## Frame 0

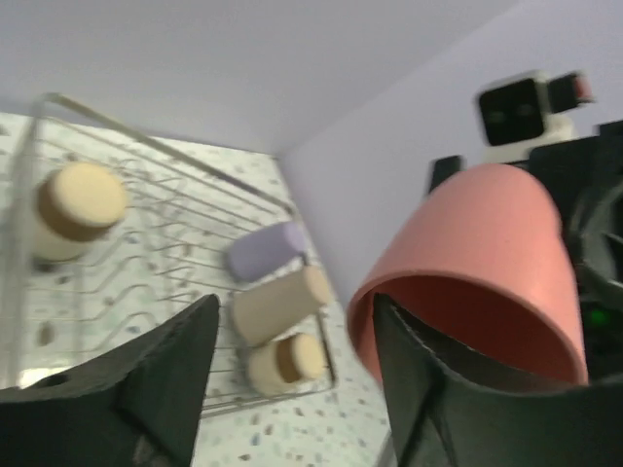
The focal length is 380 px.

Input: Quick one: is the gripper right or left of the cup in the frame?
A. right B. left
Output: B
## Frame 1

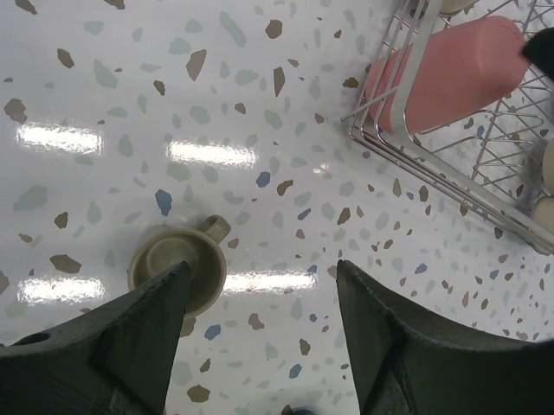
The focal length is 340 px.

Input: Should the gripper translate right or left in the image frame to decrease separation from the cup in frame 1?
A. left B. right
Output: A
